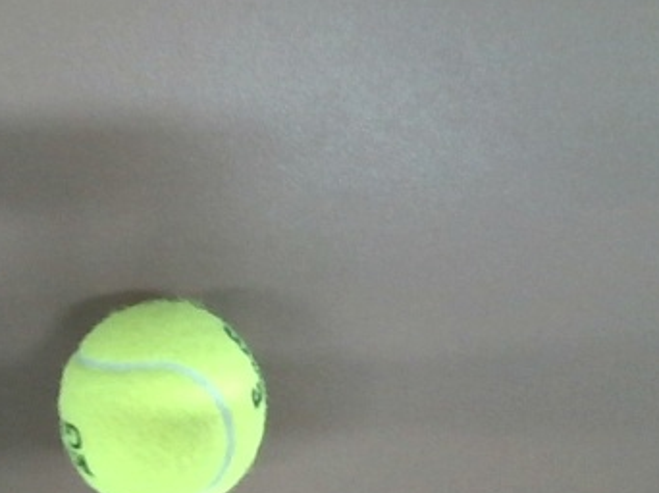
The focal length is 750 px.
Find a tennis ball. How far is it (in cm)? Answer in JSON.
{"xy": [164, 407], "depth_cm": 21.7}
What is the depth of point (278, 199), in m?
0.26
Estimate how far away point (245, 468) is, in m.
0.23
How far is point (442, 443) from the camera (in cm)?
28.3
